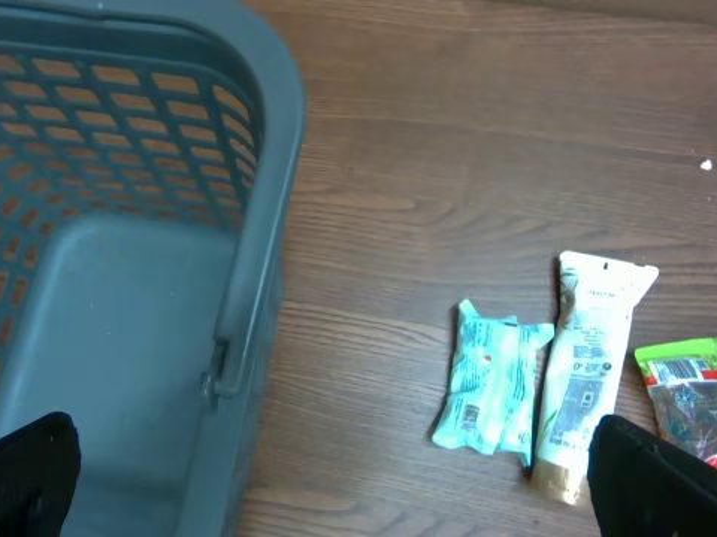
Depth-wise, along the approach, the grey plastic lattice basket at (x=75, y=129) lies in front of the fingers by 26 cm.
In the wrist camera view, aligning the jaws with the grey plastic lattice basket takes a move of 17 cm left and 2 cm up.
